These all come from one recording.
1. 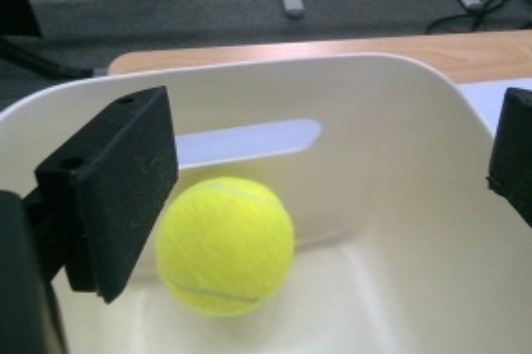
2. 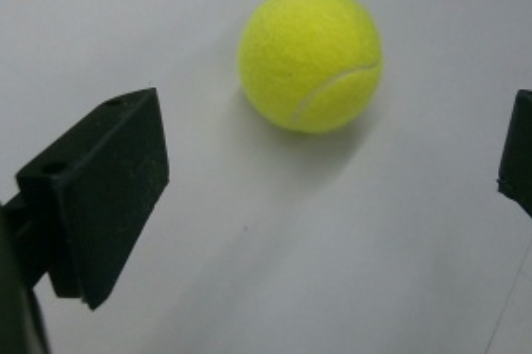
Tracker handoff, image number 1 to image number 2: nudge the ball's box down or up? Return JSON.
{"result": "up"}

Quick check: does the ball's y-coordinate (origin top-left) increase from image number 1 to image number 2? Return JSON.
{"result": "no"}

